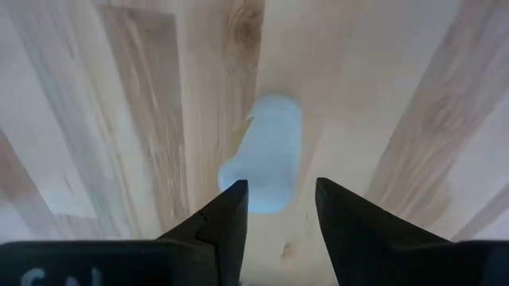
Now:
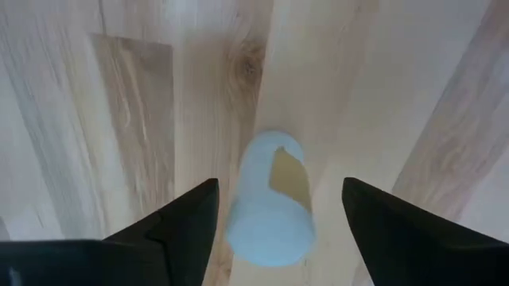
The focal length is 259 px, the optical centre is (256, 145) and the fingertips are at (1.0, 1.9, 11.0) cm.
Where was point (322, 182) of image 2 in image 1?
[319, 141]
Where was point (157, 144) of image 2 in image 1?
[166, 111]
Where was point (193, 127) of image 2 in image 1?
[199, 93]
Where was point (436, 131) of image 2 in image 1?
[428, 90]
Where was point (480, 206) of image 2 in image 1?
[469, 162]
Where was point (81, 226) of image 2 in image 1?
[104, 189]
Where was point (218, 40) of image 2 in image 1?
[218, 8]
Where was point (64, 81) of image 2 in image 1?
[76, 52]
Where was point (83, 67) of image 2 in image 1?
[92, 37]
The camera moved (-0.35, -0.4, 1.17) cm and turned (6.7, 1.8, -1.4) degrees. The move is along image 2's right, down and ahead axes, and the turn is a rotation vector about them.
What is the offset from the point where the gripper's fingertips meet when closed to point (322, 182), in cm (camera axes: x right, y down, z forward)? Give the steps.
Same point in image 1: (319, 141)
Lens distortion: small, but the point shifts too little to triangulate reliably
Depth by eye ≈ 15.7 cm
Right of the camera = (x − centre x) × depth / focal length = (322 − 256) × 15.7 / 259 = 4.0 cm
Down from the camera = (y − centre y) × depth / focal length = (182 − 145) × 15.7 / 259 = 2.2 cm
Offset = (right, down, depth) − fingertips = (4.0, 2.2, 15.7) − (1.0, 1.9, 11.0) = (3.0, 0.3, 4.7) cm
Between the fingers? no
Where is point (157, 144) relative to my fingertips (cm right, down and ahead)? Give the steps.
Same point in image 1: (166, 111)
Lens distortion: small
With the camera's turn undone = (166, 111) rotated by (-6.7, -1.8, 1.4) degrees = (158, 139)
Parallax in y = 139 − 144 = -5 px, too small to triangulate
Depth by eye ≈ 15.1 cm
Right of the camera = (x − centre x) × depth / focal length = (157 − 256) × 15.1 / 259 = -5.8 cm
Down from the camera = (y − centre y) × depth / focal length = (144 − 145) × 15.1 / 259 = -0.1 cm
Offset = (right, down, depth) − fingertips = (-5.8, -0.1, 15.1) − (1.0, 1.9, 11.0) = (-6.8, -2.0, 4.1) cm
Between the fingers? no
